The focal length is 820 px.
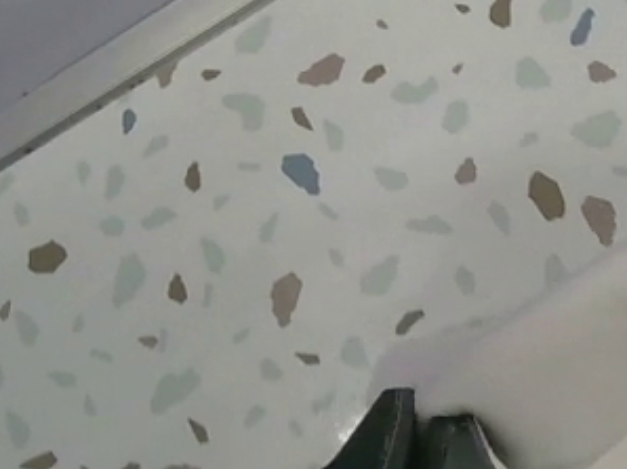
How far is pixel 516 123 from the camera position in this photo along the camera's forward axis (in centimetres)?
32.6

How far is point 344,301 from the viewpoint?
342mm

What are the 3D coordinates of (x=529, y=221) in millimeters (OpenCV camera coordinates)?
(86, -5, 320)

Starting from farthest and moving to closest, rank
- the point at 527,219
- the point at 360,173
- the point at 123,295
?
the point at 123,295 > the point at 360,173 > the point at 527,219

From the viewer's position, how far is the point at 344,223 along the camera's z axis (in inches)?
13.62

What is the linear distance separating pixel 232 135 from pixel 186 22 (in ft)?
0.19

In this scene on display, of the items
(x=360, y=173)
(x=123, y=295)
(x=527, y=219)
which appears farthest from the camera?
(x=123, y=295)

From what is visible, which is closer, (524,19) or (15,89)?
(524,19)

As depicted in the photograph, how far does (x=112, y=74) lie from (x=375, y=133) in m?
0.13

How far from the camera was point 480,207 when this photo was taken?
32.7cm

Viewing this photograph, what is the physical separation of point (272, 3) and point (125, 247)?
0.12 m

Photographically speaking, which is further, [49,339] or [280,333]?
[49,339]

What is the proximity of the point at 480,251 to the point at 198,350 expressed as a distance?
0.13 meters

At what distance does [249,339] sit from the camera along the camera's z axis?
355 mm

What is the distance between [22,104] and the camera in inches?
16.12

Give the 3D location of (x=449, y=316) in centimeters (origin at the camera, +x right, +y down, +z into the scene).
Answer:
(5.5, 3.3, 32.7)

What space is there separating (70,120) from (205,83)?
0.221ft

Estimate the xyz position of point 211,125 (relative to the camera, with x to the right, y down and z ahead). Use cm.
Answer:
(-4.2, -4.7, 37.1)

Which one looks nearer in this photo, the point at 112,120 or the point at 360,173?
the point at 360,173

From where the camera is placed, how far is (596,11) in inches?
12.60

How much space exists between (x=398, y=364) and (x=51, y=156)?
0.18 m

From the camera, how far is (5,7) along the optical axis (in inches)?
13.87

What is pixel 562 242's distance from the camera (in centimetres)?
31.4
